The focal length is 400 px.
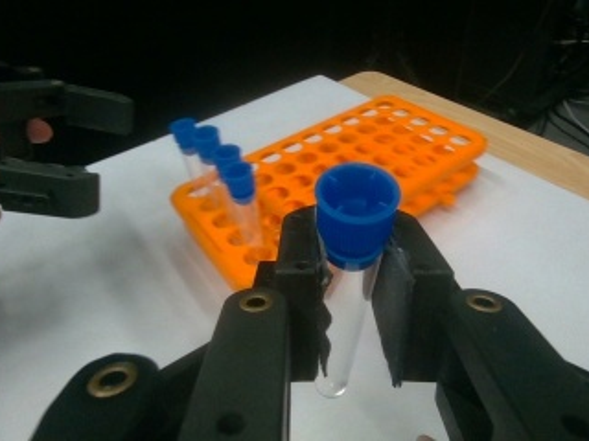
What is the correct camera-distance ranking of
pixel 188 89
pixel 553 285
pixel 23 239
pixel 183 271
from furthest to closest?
pixel 188 89 > pixel 23 239 > pixel 183 271 > pixel 553 285

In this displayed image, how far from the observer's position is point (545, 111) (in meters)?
1.542

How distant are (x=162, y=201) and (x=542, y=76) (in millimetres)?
1492

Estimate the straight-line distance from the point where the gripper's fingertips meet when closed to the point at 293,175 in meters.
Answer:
0.210

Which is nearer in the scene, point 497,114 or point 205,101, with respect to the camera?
point 205,101

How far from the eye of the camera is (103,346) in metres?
0.276

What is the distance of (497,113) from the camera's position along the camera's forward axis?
144.6 cm

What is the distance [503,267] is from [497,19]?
1262mm

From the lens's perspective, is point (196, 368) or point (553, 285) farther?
point (553, 285)

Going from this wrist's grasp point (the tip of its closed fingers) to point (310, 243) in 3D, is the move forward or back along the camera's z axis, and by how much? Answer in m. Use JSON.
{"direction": "back", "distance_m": 0.027}

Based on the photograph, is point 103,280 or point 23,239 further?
point 23,239

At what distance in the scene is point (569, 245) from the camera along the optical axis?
297mm

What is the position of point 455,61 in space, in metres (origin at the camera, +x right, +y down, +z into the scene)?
(0.567, -0.560, 1.382)

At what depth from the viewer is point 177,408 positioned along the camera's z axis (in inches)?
2.41

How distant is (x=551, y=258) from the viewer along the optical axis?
0.954 feet

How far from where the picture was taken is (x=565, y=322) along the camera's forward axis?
0.252 metres

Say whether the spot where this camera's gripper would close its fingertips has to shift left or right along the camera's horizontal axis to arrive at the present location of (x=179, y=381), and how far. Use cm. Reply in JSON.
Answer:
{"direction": "left", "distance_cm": 3.0}

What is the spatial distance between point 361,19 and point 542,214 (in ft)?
4.237

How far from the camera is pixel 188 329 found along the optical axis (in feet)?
0.916

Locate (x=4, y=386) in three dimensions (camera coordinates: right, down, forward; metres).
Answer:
(-0.187, 0.108, 0.262)

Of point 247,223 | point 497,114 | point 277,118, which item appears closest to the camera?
point 247,223

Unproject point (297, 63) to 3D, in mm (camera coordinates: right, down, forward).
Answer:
(10, -512, 1297)

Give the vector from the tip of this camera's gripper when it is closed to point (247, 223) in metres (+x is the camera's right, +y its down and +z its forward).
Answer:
(-0.039, -0.005, 0.117)

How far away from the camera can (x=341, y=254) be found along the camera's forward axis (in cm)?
7.5

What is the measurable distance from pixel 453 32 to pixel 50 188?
146.0cm

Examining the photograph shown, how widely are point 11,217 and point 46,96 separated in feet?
0.668

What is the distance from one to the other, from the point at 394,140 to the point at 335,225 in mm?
290
